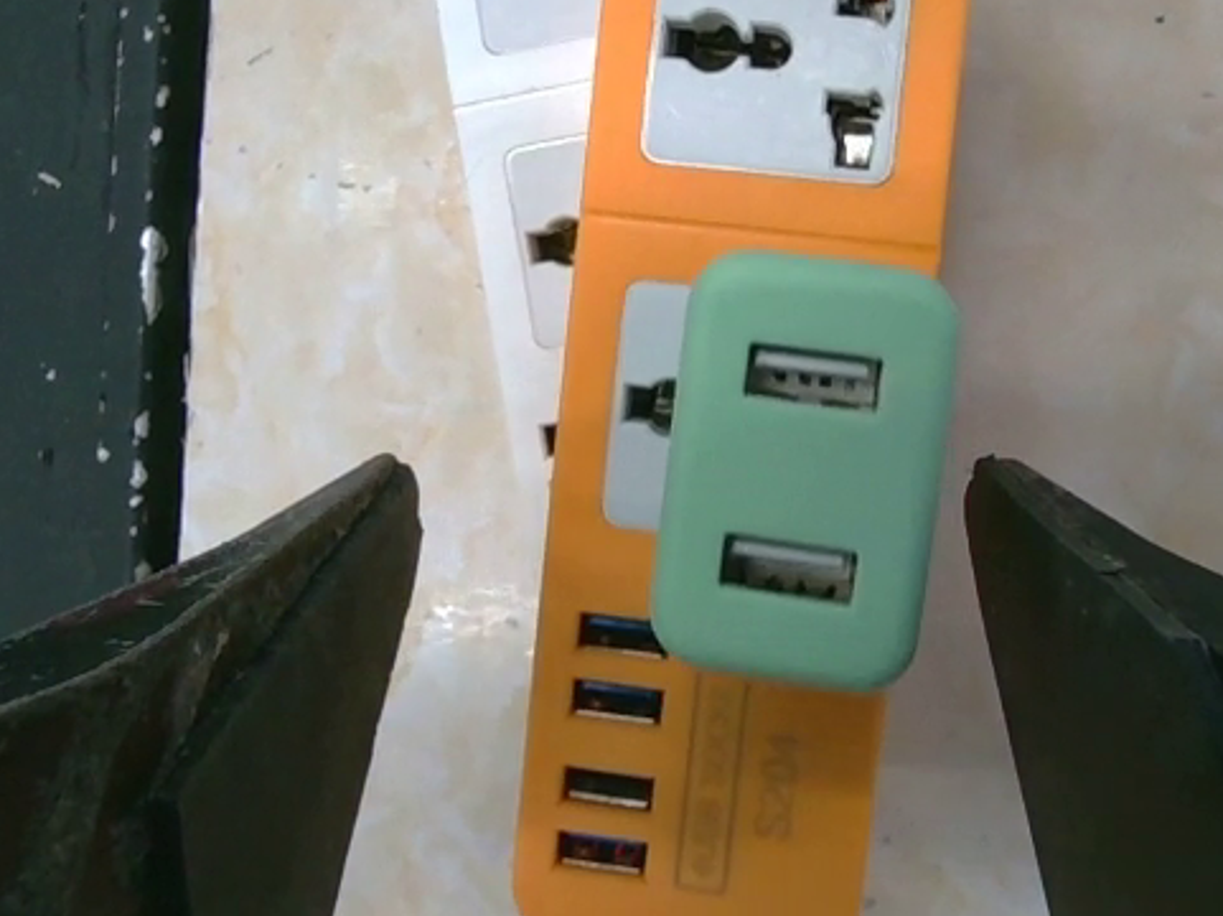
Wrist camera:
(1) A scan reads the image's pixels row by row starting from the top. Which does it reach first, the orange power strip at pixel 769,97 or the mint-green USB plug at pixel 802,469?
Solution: the orange power strip
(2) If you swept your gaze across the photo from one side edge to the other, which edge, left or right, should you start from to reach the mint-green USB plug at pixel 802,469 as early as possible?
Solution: right
